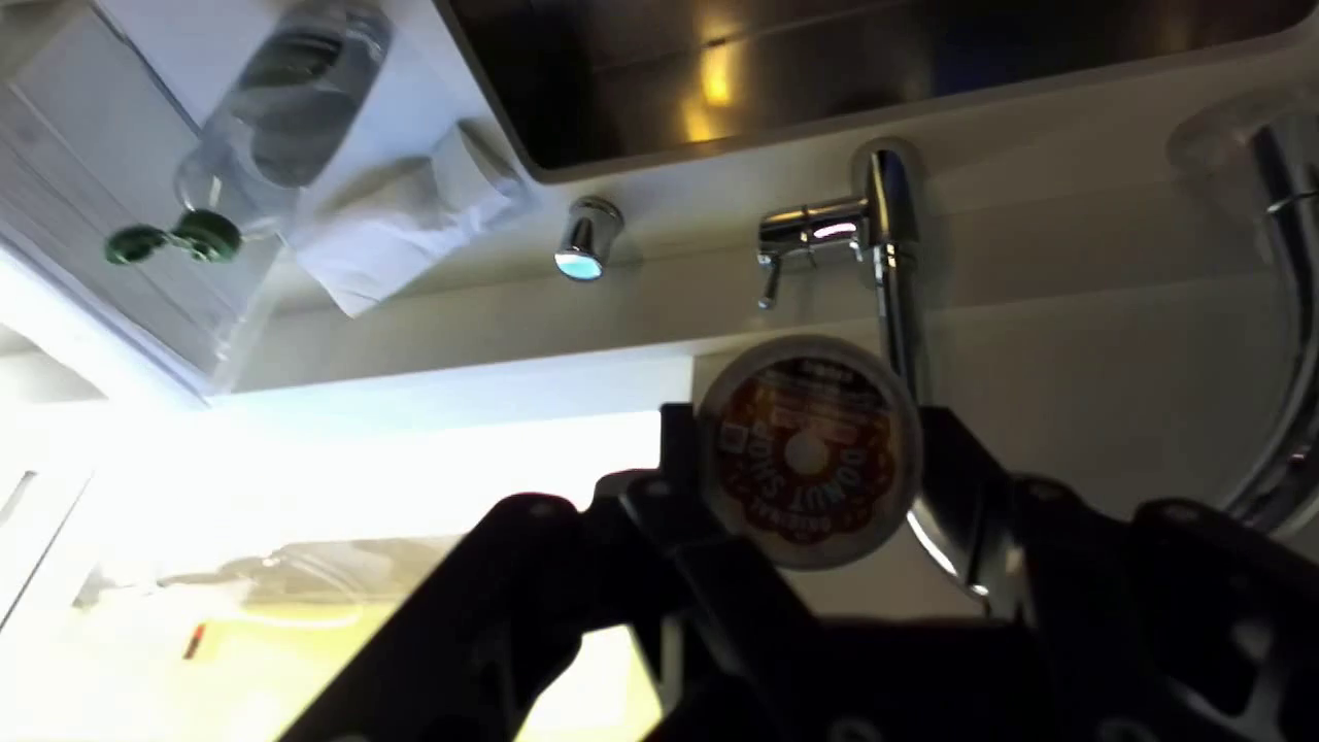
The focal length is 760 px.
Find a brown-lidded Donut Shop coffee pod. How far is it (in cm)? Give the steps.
Location: (808, 408)
Opposite edges: (806, 336), (816, 568)
Span in the image = √((816 − 806)² + (568 − 336)²) = 232 px
Physical span ≈ 4.9 cm
Distance = focal length × physical span / span in the image = 760 × 4.9 / 232 = 16.1 cm
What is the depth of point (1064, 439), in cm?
51.7
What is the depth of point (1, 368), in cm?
89.4
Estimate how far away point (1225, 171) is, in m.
0.520
